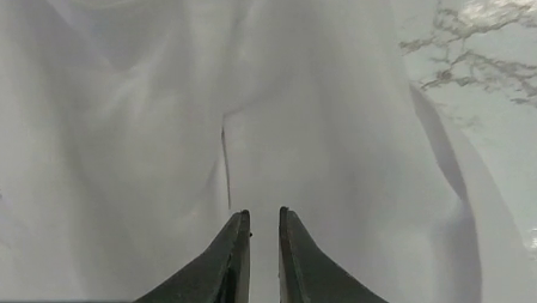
<question>what's the side-to-side gap from the fingers to the cloth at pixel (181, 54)</question>
<answer>left by 1.6 in</answer>
<question>if the hand moves 6.2 in straight ahead, does it still fall short of the cloth
(Y/N)</question>
<answer>N</answer>
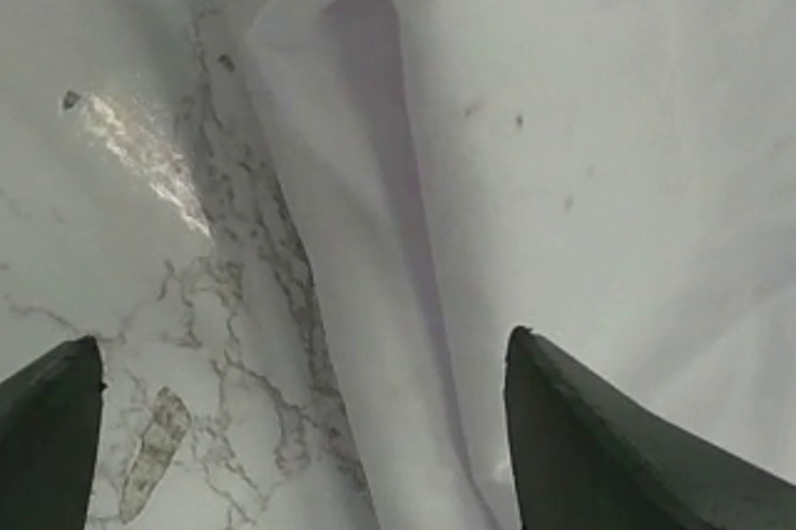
<question>what's the side-to-side gap from the fingers to the cloth at pixel (685, 48)</question>
<answer>right by 3.0 in</answer>
<question>if the hand moves 5 in straight ahead, does it still fall short of the cloth at pixel (685, 48)
(Y/N)</question>
<answer>N</answer>
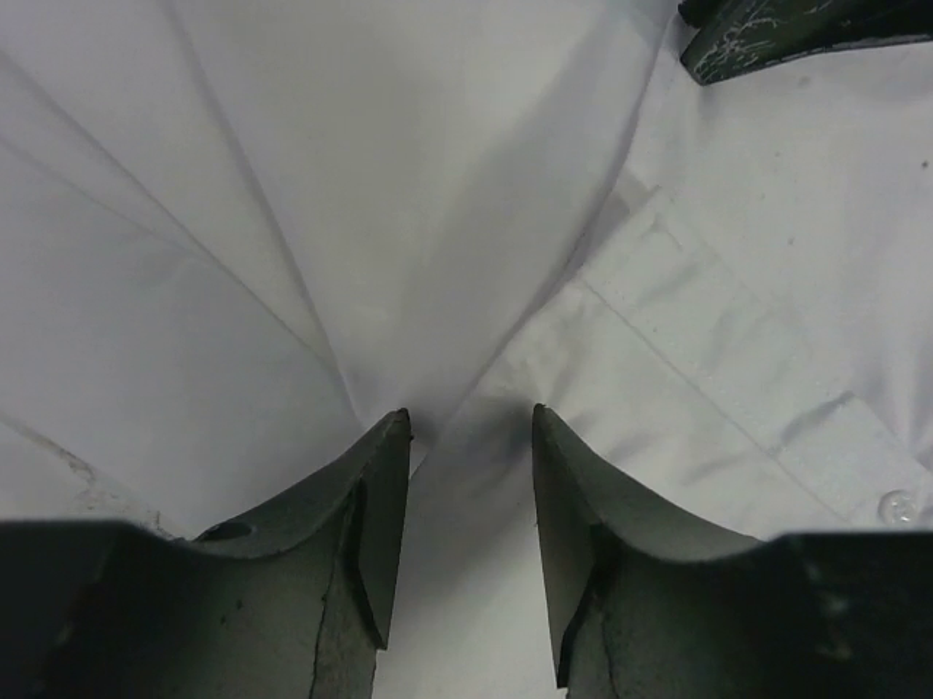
<question>what's the side-to-side gap from the fingers to the cloth at pixel (293, 219)</question>
<answer>left by 1.9 in</answer>
<question>if the hand moves 1 in straight ahead, does it still fall short of the cloth at pixel (293, 219)
(Y/N)</question>
<answer>Y</answer>
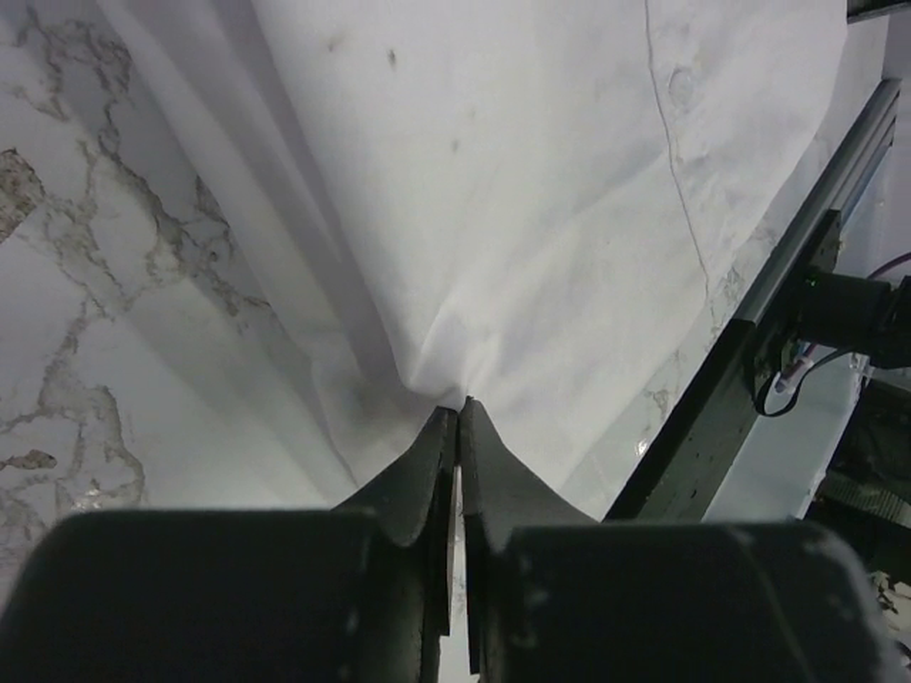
<question>what's the side-to-side gap from the fingers to the cloth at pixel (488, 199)</question>
<answer>right by 0.4 in</answer>
<question>if the hand moves 3 in straight ahead, does it still fall short of the cloth
(Y/N)</question>
<answer>N</answer>
